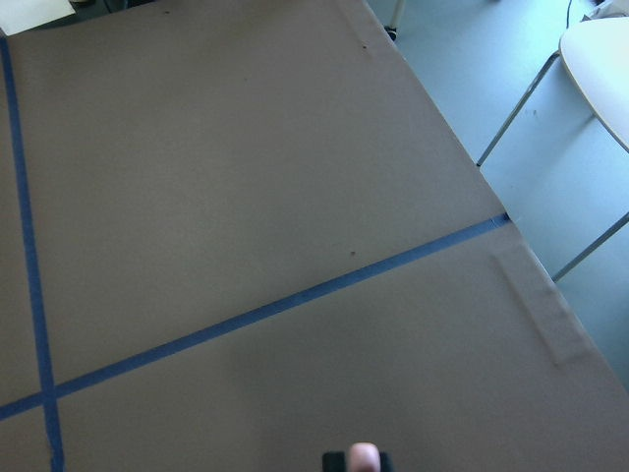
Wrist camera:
Nearer to camera: the spot at (612, 264), or the spot at (95, 307)? -> the spot at (95, 307)
Estimate depth: the spot at (142, 400). No need to be exact. Say it as you would aloud. -> thirty-four centimetres
Pick the nearer of the spot at (268, 76) and the spot at (199, 421). -> the spot at (199, 421)
